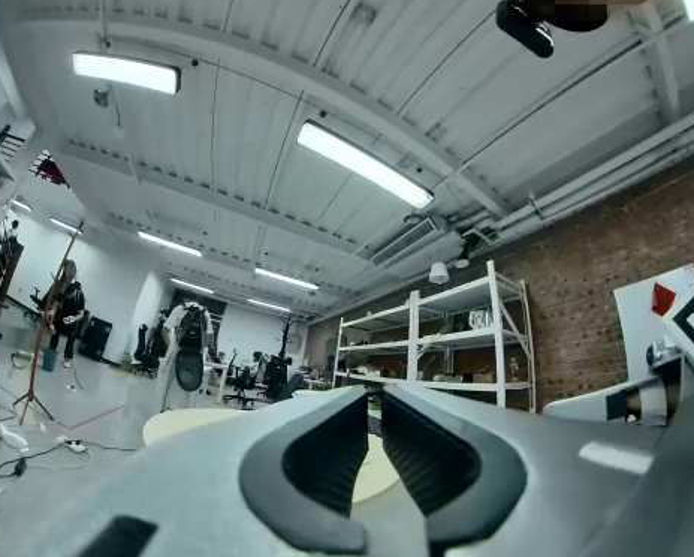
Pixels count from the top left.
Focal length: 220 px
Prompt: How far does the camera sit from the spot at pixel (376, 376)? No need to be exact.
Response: 281 centimeters

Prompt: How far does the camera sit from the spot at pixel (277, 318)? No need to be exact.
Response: 558 centimeters

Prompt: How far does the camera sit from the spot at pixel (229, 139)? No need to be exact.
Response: 199 centimeters

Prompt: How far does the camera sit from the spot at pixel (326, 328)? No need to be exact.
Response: 564 centimeters

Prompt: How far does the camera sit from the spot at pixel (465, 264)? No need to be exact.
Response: 206 centimeters

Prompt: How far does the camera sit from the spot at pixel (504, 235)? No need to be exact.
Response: 201 centimeters

